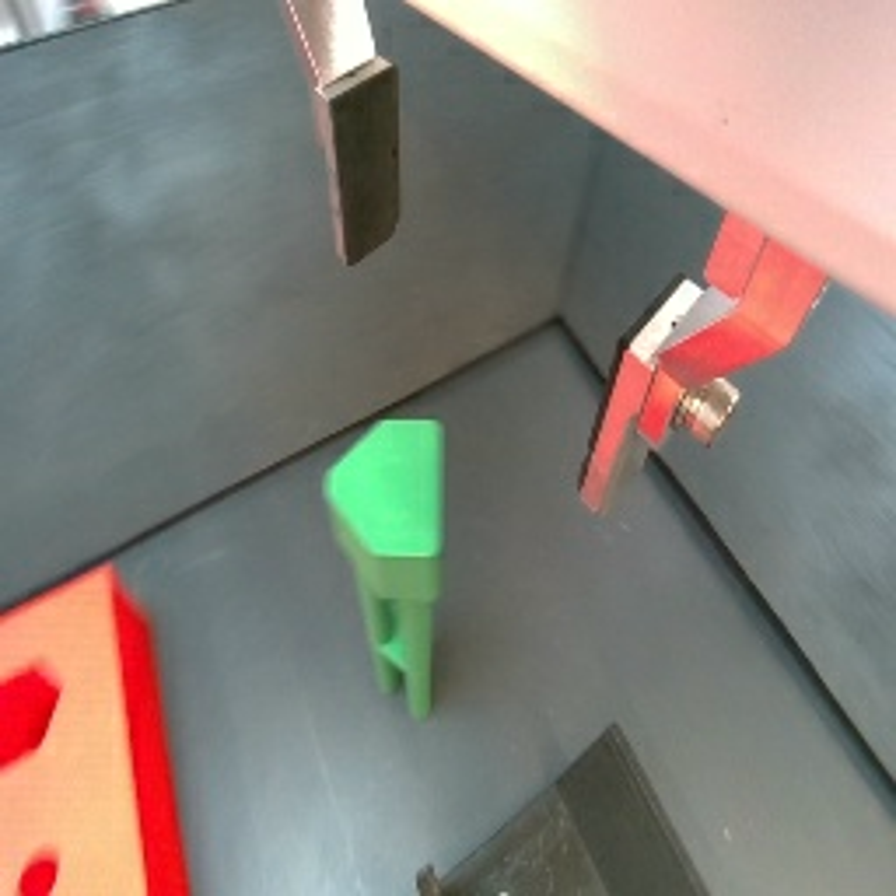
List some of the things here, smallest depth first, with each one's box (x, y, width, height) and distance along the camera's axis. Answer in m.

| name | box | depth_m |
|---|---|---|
| black metal part | [318, 60, 81, 206] | 0.128 |
| green plastic block | [326, 420, 118, 298] | 0.178 |
| red plastic board | [0, 567, 189, 329] | 0.234 |
| black metal part | [416, 724, 291, 172] | 0.254 |

